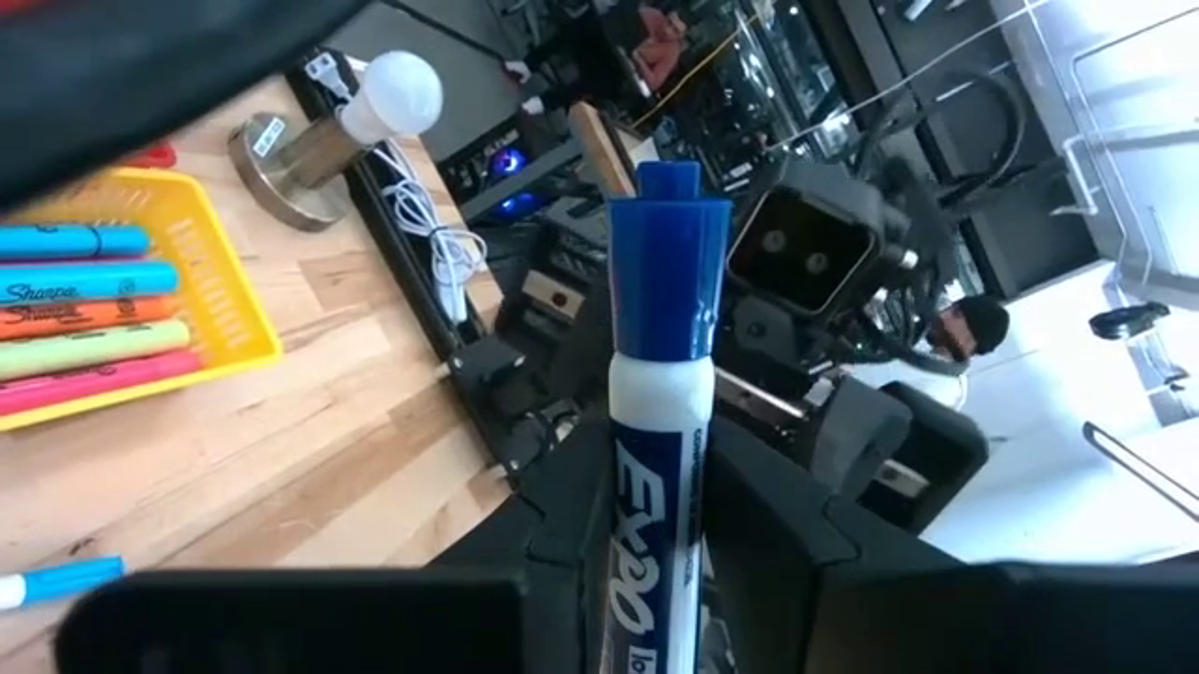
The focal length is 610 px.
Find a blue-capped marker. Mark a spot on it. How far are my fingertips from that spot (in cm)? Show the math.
Where the fingertips would meet: at (659, 449), depth ~ 11.0 cm
Blue-capped marker: at (654, 375), depth ~ 8.9 cm
Ahead = object depth - fingertip depth = 8.9 - 11.0 = -2.1 cm
Right of the fingertips ~ -0.3 cm
Down from the fingertips ~ -1.4 cm
Distance = sqrt(ahead**2 + right**2 + down**2) = sqrt((-2.1)**2 + (-0.3)**2 + (-1.4)**2) = 2.5 cm
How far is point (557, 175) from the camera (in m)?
1.961
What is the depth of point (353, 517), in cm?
40.0
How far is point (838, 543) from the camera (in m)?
0.063
